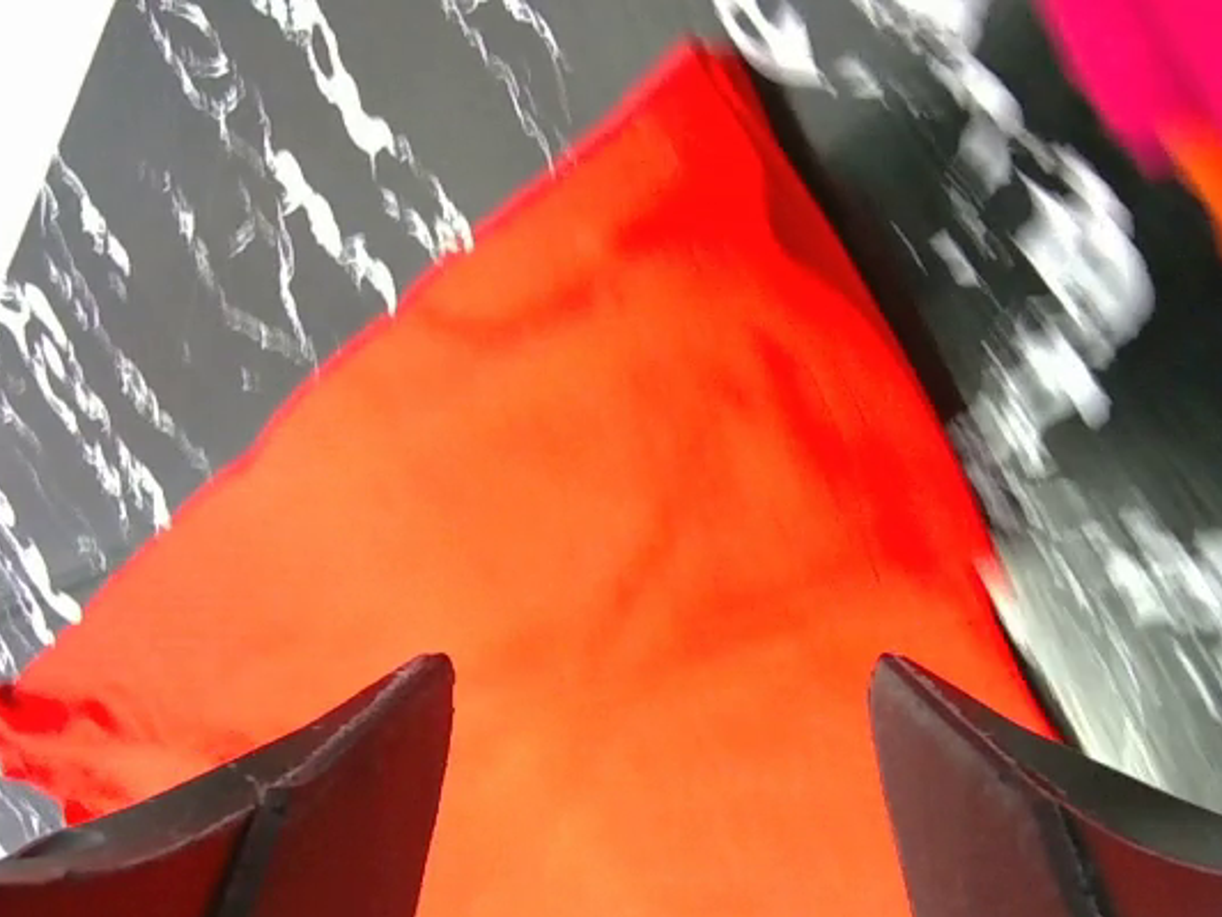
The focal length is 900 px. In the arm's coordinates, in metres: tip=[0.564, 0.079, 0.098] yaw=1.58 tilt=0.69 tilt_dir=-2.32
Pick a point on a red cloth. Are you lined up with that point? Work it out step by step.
Red cloth: at (630, 469)
Where the gripper would land if lowered vertically: (834, 525)
Offset right in the picture ≈ -0.056 m
Offset up in the picture ≈ 0.005 m
Picture right, in the arm's axes = (cos(yaw), sin(yaw)) = (cos(1.58), sin(1.58)) = (-0.009, 1.000)
Picture up, in the arm's axes = (-sin(yaw), cos(yaw)) = (-1.000, -0.009)
Move = offset right · picture right + offset up · picture up = -0.056 · (-0.009, 1.000) + 0.005 · (-1.000, -0.009) = (-0.004, -0.056) m
Goal = tip + move = (0.564, 0.079) + (-0.004, -0.056) = (0.560, 0.023) m
Length of the move = √((-0.004)² + (-0.056)²) = 0.056 m
Lined up (within 0.02 m)? 0.056 ≥ 0.02, so no
